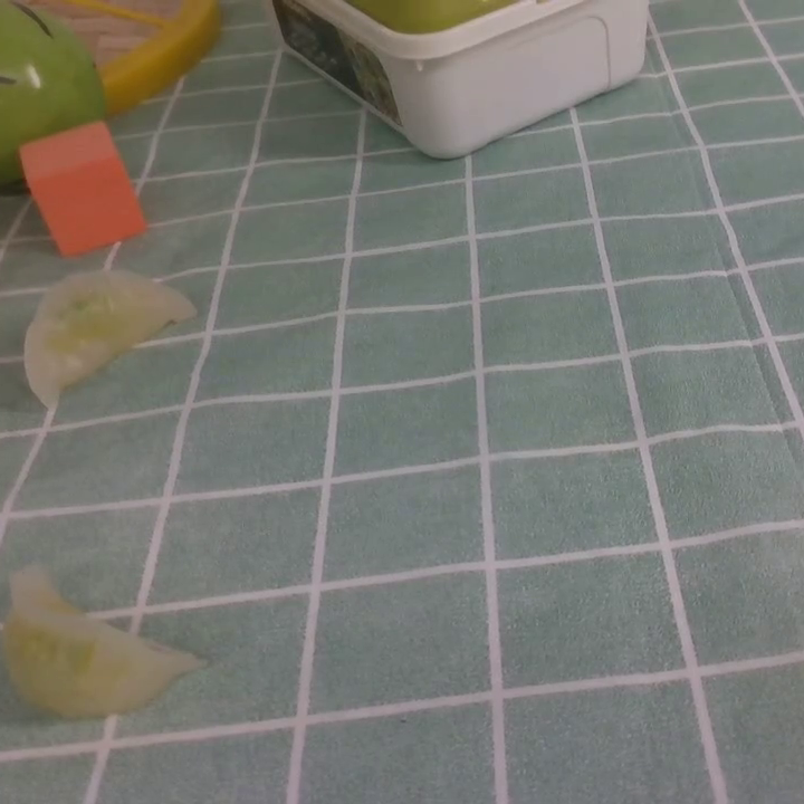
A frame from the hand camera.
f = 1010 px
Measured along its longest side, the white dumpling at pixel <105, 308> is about 0.05 m.
